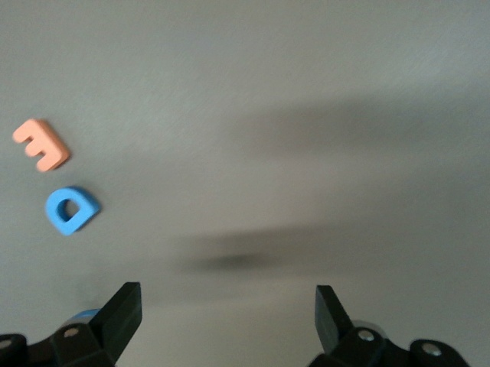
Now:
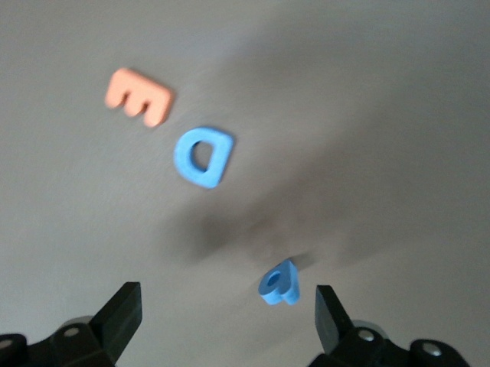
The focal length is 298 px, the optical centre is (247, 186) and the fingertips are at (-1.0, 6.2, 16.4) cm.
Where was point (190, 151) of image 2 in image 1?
[61, 203]
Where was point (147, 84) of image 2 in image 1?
[49, 138]
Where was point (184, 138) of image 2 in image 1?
[59, 192]
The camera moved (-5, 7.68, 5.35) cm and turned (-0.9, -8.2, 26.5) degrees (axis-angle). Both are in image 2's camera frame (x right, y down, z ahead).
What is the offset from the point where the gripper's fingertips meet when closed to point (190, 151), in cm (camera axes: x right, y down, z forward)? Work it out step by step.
Match in image 1: (61, 203)
Lens distortion: small
Corrected for the turn = (61, 203) rotated by (0.9, 8.2, -26.5) degrees = (138, 264)
Shift in y = 264 - 151 = 113 px
Pixels from centre = 264 - 186 = 78 px
Depth = (focal length · move down - pixels from centre · move ahead) / shift = (298 · 7.68 - 78 · 5.35) / 113 = (2288.64 - 417.3) / 113 = 1871.34 / 113 = 16.6 cm
Right of the camera = (x - centre x) · depth / focal length = (190 - 247) · 16.6 / 298 = -3.2 cm
Down from the camera = (y - centre y) · depth / focal length = (151 - 186) · 16.6 / 298 = -1.9 cm
From the fingertips = (right, down, depth) - fingertips = (-3.2, -1.9, 16.6) - (-1.0, 6.2, 16.4) = (-2.2, -8.1, 0.2) cm
Would closing now pinch that exact spot? no
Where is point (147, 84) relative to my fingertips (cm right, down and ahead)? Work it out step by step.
Match in image 1: (49, 138)
Lens distortion: small
Corrected for the turn = (49, 138) rotated by (0.9, 8.2, -26.5) degrees = (103, 214)
Shift in y = 214 - 84 = 130 px
Pixels from centre = 214 - 186 = 28 px
Depth = (focal length · move down - pixels from centre · move ahead) / shift = (298 · 7.68 - 28 · 5.35) / 130 = (2288.64 - 149.8) / 130 = 2138.84 / 130 = 16.5 cm
Right of the camera = (x - centre x) · depth / focal length = (147 - 247) · 16.5 / 298 = -5.5 cm
Down from the camera = (y - centre y) · depth / focal length = (84 - 186) · 16.5 / 298 = -5.6 cm
From the fingertips = (right, down, depth) - fingertips = (-5.5, -5.6, 16.5) - (-1.0, 6.2, 16.4) = (-4.5, -11.8, 0.1) cm
Would closing now pinch that exact spot? no
